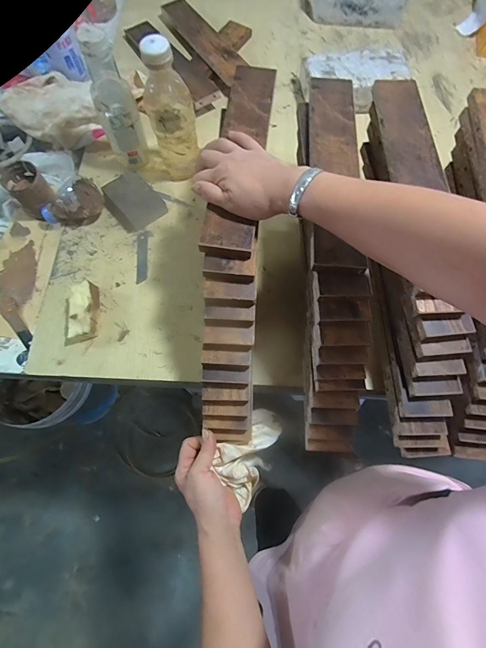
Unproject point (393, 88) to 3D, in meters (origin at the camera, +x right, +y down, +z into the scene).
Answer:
(0.216, -0.338, 0.463)

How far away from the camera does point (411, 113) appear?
1.466 feet

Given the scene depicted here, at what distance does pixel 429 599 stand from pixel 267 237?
0.498 meters

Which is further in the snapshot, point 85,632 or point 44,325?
point 85,632

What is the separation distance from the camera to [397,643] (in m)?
0.182

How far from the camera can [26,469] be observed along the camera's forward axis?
121.1 centimetres

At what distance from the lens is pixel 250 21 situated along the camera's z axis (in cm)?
78.7

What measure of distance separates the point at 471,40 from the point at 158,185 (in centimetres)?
83.4

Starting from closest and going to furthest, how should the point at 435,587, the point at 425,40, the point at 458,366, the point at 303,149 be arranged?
the point at 435,587 → the point at 458,366 → the point at 303,149 → the point at 425,40

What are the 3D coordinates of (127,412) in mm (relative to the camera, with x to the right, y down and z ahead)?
(-468, 356, 1299)

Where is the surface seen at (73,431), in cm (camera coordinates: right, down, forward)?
(-66.1, 42.0, 125.6)

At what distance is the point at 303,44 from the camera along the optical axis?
29.82 inches

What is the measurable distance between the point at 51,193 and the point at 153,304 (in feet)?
0.911

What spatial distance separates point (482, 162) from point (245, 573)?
589 millimetres

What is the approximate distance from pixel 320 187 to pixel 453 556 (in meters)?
0.303

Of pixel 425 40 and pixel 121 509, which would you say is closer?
pixel 425 40

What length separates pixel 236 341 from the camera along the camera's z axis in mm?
389

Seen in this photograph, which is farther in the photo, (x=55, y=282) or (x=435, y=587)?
(x=55, y=282)

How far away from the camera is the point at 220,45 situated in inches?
27.42

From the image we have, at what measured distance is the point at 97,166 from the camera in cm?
61.6

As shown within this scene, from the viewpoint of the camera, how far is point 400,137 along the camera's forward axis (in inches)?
16.96

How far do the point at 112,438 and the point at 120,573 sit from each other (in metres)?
0.445

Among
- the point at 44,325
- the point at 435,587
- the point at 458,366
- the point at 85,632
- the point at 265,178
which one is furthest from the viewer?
the point at 85,632
